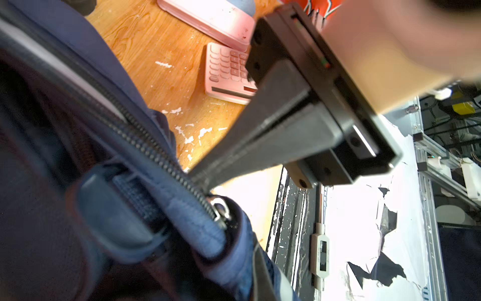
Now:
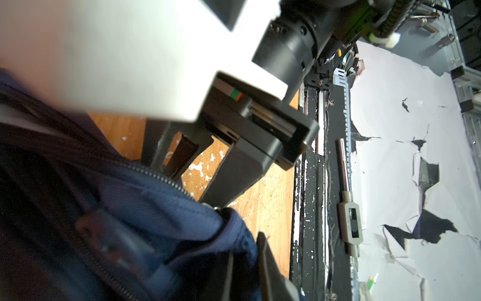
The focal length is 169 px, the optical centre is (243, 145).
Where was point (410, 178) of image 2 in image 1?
[373, 221]
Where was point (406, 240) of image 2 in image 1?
[364, 279]
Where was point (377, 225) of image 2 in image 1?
[343, 262]
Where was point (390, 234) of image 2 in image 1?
[352, 272]
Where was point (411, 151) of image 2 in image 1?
[377, 197]
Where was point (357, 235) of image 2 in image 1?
[324, 269]
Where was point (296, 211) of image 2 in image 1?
[272, 235]
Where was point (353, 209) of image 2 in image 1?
[324, 242]
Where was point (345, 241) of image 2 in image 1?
[313, 273]
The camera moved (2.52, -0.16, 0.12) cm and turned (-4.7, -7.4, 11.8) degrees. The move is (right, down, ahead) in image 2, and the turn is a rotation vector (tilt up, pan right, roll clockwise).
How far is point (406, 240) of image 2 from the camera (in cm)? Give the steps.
Match in image 1: (364, 279)
Lens distortion: small, but non-square pixels can throw off triangulation
Depth ≈ 35.1 cm
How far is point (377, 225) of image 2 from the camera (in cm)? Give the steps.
Match in image 1: (343, 262)
Lens distortion: small, but non-square pixels can throw off triangulation
Depth ≈ 34.4 cm
